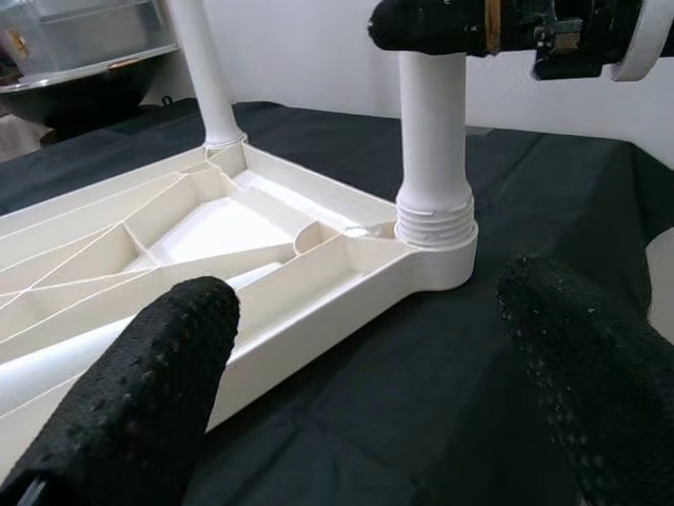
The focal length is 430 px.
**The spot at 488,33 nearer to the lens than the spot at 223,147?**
Yes

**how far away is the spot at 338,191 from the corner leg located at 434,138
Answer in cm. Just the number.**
13.2

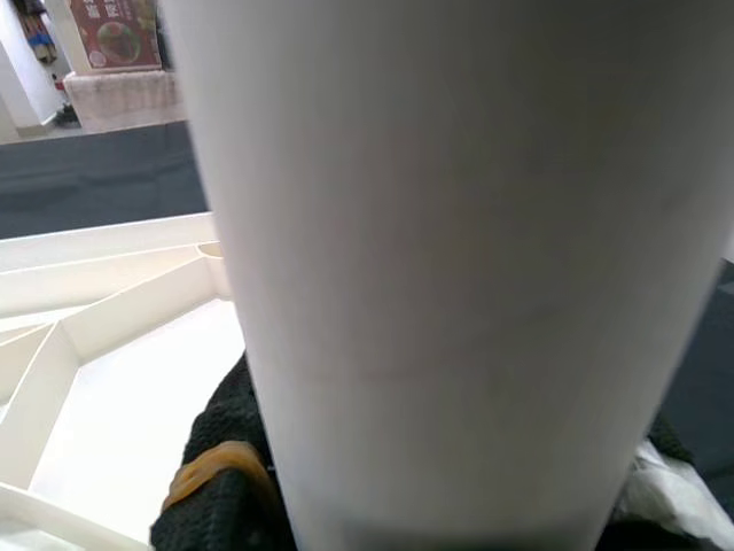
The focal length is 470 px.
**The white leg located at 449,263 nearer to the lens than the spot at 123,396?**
Yes

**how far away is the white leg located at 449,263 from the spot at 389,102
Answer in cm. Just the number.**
1.5

